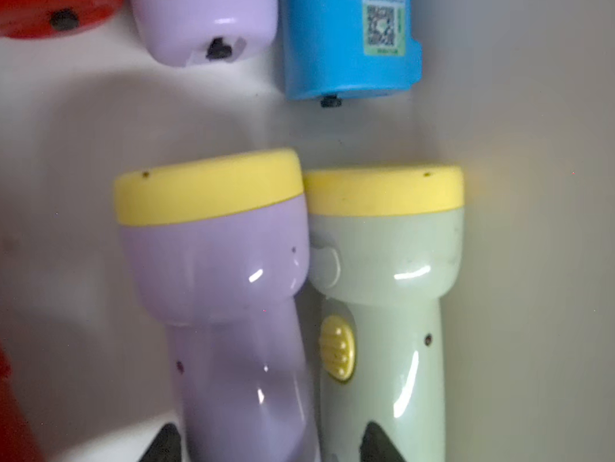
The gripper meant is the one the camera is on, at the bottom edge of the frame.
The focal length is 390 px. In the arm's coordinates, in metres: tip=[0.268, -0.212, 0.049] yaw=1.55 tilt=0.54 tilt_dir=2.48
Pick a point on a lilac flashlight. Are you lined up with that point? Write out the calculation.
Lilac flashlight: at (238, 349)
Spot straight below the gripper: (268, 439)
Error right in the image ≈ -0.008 m
Error up in the image ≈ 0.023 m
Image right, in the arm's axes = (cos(yaw), sin(yaw)) = (cos(1.55), sin(1.55)) = (0.021, 1.000)
Image up, in the arm's axes = (-sin(yaw), cos(yaw)) = (-1.000, 0.021)
Move = error right * image right + error up * image up = -0.008 * (0.021, 1.000) + 0.023 * (-1.000, 0.021) = (-0.023, -0.008) m
Target = tip + move = (0.268, -0.212) + (-0.023, -0.008) = (0.245, -0.220) m
Distance to move = sqrt((-0.023)^2 + (-0.008)^2) = 0.024 m
Lined up (within 0.02 m)? 0.024 >= 0.02, so no
